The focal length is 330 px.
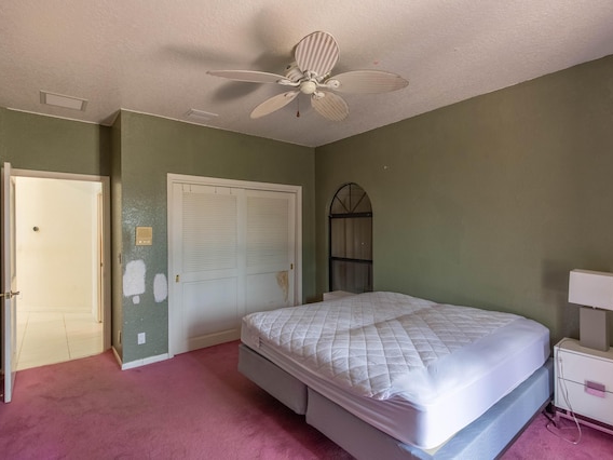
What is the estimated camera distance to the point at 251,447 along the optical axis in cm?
208

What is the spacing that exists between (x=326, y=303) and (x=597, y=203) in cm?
223

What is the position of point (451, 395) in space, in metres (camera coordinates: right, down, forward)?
(0.70, 0.80, 1.57)

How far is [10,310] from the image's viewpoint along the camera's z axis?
2.65 meters

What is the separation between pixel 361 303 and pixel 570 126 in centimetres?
218

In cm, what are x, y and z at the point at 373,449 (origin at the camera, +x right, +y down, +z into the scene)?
(34, 111, 164)

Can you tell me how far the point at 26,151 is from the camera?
321 cm

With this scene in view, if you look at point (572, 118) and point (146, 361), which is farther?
point (146, 361)

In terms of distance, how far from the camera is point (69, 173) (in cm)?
341

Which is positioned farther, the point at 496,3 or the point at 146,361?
the point at 146,361

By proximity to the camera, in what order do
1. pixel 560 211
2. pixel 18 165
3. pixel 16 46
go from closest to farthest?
pixel 16 46 < pixel 560 211 < pixel 18 165

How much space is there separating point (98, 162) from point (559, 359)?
454 cm

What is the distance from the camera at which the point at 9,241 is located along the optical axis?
2618mm

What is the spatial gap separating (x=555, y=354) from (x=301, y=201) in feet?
10.7

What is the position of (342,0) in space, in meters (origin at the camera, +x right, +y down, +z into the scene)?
(0.19, -1.19, 1.69)

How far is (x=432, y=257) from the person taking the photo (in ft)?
10.9

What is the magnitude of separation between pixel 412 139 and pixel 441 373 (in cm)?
251

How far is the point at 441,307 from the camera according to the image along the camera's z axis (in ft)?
9.69

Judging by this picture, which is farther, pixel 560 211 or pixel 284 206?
pixel 284 206

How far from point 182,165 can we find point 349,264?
95.3 inches

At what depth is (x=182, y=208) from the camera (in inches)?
145

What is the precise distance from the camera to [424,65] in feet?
7.76

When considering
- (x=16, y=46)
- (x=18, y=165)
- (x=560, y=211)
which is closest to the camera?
(x=16, y=46)
